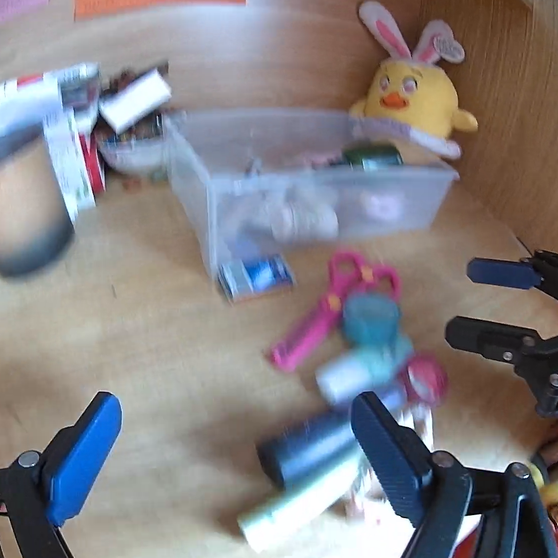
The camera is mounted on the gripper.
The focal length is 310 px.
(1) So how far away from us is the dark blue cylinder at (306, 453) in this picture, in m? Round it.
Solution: 0.12
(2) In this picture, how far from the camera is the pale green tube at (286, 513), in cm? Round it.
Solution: 11
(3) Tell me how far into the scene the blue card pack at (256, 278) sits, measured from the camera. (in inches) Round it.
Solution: 8
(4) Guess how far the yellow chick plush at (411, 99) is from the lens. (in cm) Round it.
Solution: 29
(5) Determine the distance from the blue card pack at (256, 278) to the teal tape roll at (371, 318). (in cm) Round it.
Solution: 8
